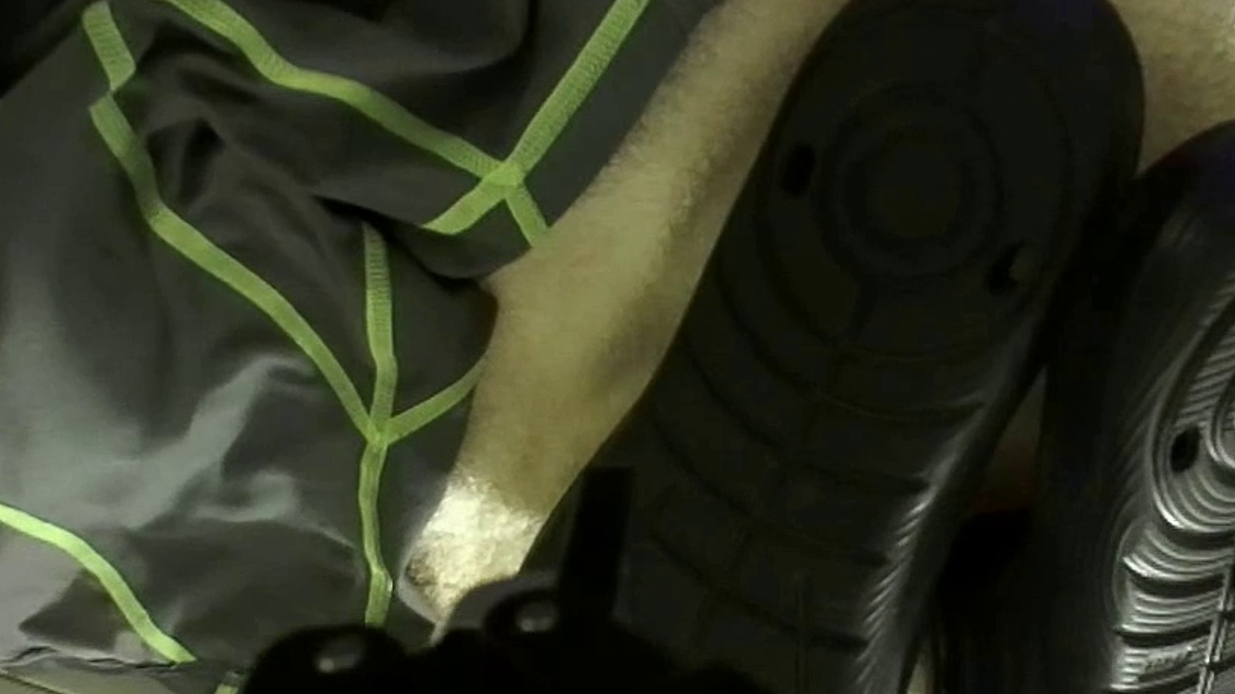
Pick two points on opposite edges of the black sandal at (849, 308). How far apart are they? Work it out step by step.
Physical span ~ 7.8 cm
Edges: (716, 250), (1026, 387)
Span in the image = sqrt((1026 - 716)**2 + (387 - 250)**2) = 339 px
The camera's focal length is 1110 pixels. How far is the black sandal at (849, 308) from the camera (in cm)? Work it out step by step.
Depth = focal length * physical span / span in the image = 1110 * 7.8 / 339 = 25.5 cm
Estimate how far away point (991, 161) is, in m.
0.228
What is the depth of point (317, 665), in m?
0.104
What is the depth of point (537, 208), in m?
0.276
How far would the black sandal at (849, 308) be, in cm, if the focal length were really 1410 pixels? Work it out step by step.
Depth = focal length * physical span / span in the image = 1410 * 7.8 / 339 = 32.4 cm
